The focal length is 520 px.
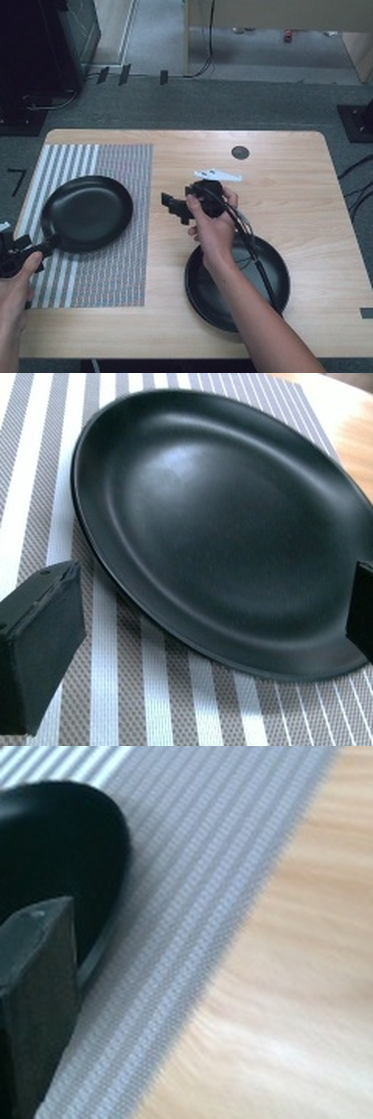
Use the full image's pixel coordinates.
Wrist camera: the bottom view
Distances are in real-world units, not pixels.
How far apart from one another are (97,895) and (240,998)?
0.10m

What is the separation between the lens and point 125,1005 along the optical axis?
235 mm

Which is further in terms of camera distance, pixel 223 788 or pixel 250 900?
pixel 223 788

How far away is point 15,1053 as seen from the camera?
72 millimetres

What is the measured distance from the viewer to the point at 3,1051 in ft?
0.23

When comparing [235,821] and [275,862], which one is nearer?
[275,862]

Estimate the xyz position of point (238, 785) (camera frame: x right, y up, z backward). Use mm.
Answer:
(30, 84, -293)

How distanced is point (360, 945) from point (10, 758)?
13.49 inches

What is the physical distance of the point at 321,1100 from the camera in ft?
0.59

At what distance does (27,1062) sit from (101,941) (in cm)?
15.6

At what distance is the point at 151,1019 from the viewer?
0.23 metres

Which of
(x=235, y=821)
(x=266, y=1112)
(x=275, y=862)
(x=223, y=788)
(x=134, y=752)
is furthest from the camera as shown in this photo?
(x=134, y=752)

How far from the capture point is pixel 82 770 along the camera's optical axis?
0.37 m

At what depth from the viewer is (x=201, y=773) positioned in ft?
1.02

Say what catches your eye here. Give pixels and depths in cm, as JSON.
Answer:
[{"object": "placemat", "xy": [223, 794], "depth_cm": 29.4}]

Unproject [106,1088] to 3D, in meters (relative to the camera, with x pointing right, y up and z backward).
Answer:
(-0.032, -0.063, -0.215)

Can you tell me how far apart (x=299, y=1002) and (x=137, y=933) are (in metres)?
0.09

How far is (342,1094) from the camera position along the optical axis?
179mm
